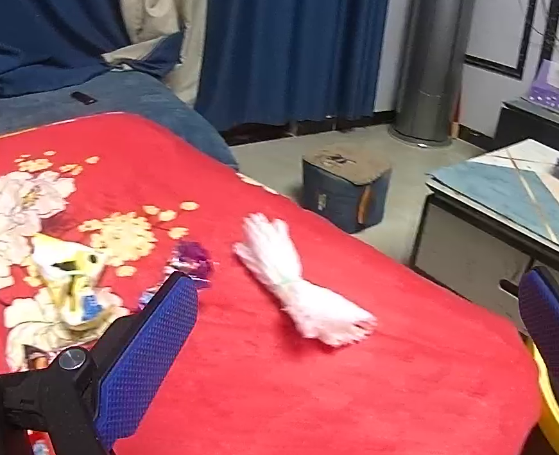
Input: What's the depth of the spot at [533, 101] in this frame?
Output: Relative to the camera, the spot at [533, 101] sits at a depth of 1.726 m.
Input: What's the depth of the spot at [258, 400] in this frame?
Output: The range from the camera to the spot at [258, 400] is 0.230 m.
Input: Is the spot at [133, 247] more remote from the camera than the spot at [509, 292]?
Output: nope
